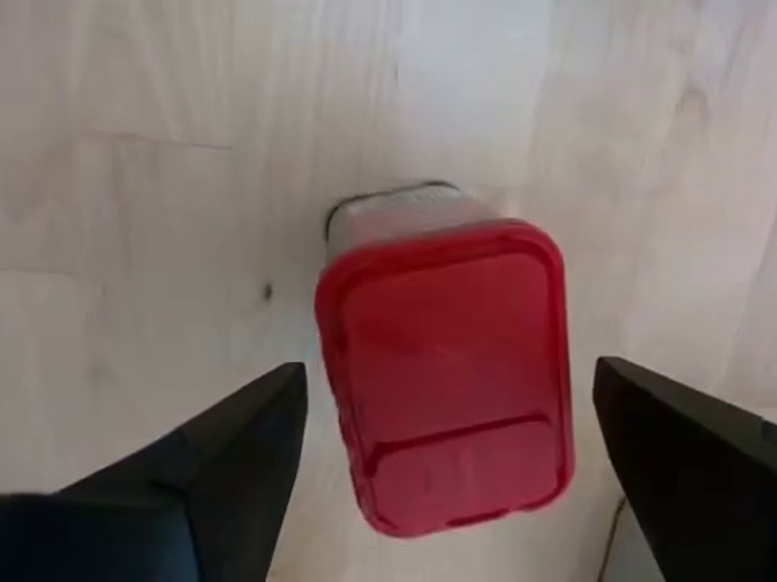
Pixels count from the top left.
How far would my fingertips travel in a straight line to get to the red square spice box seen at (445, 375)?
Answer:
11 mm
